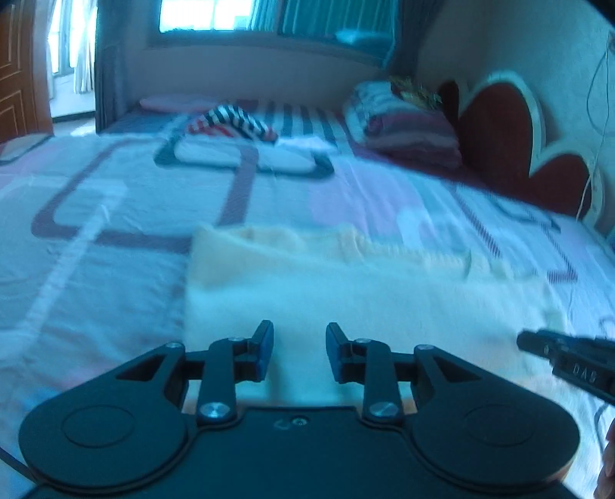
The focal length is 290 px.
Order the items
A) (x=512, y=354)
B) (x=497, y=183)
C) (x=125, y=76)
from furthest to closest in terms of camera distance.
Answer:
(x=125, y=76), (x=497, y=183), (x=512, y=354)

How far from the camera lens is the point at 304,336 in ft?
0.59

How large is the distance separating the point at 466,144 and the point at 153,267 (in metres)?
1.65

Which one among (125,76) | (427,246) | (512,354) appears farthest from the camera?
(125,76)

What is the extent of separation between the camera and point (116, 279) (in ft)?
0.64

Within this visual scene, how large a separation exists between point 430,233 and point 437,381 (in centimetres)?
28.0

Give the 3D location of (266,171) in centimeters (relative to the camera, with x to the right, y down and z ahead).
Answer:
(-4.4, -11.5, 35.4)

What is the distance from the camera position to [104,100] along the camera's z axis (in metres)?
1.33

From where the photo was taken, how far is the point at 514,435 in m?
0.04

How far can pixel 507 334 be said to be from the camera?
0.20 metres

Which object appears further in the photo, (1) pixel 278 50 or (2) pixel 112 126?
(1) pixel 278 50

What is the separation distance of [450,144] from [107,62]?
2.07 m

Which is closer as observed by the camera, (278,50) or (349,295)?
(349,295)

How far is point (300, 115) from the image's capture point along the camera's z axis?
4.801 feet

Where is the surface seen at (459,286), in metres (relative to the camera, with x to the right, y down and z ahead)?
(0.150, 0.025, 0.240)

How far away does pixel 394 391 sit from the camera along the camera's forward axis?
67 millimetres

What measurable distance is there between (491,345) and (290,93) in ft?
6.02

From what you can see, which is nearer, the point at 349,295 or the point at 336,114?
the point at 349,295

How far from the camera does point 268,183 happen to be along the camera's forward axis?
0.33m

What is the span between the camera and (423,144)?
1.15m

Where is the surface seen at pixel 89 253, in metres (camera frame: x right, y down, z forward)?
(-0.191, -0.007, 0.207)

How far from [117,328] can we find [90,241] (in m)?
0.11

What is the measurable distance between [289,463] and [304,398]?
102 millimetres
